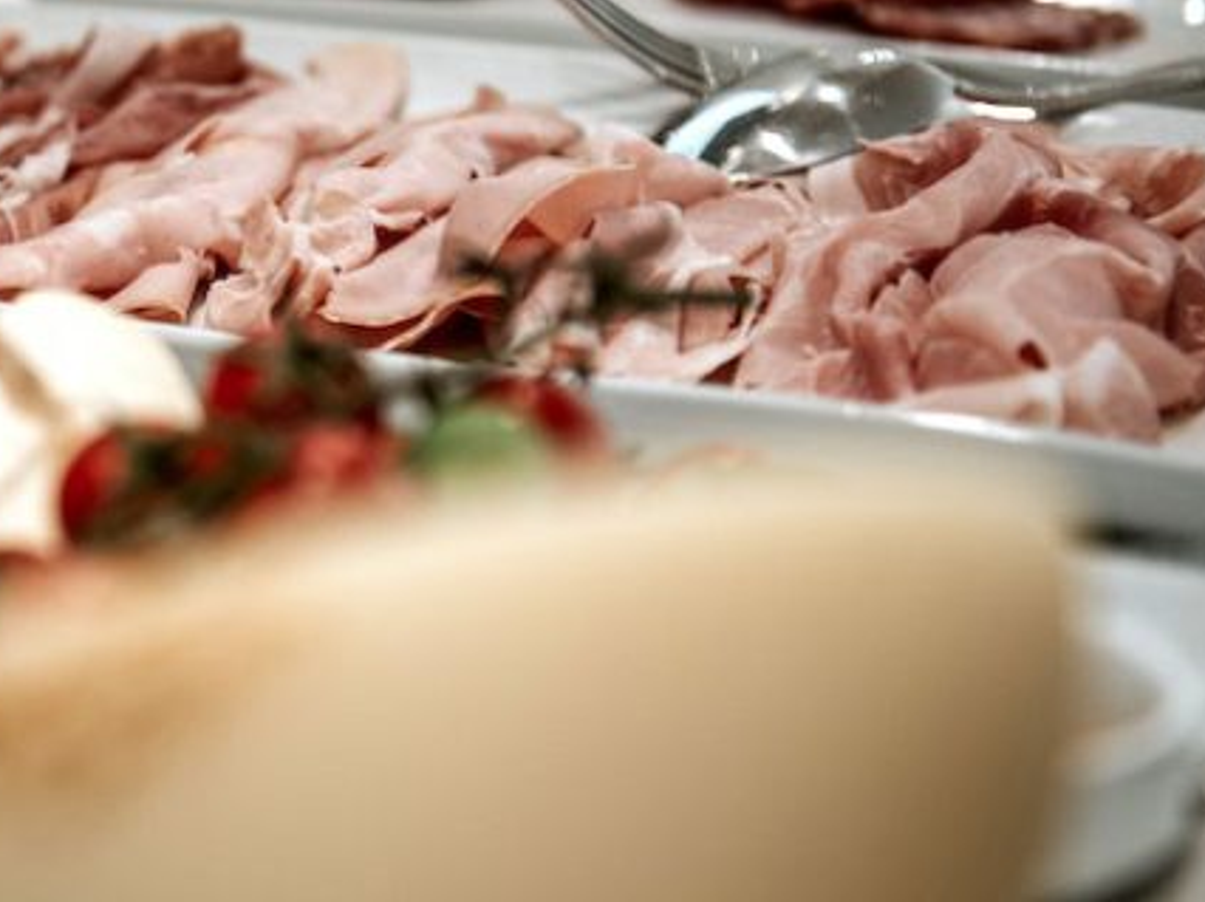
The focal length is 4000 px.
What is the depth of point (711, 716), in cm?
65.2
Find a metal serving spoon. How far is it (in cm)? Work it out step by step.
Position in the image: (813, 111)
Endpoints: (660, 142), (957, 83)
Size in the image = sqrt((957 - 660)^2 + (142 - 83)^2) = 303 px
Physical size: about 8.5 cm
Depth = focal length * physical size / size in the image = 4000 * 8.5 / 303 = 112.2 cm
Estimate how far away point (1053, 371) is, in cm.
91.3
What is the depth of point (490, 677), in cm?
64.5
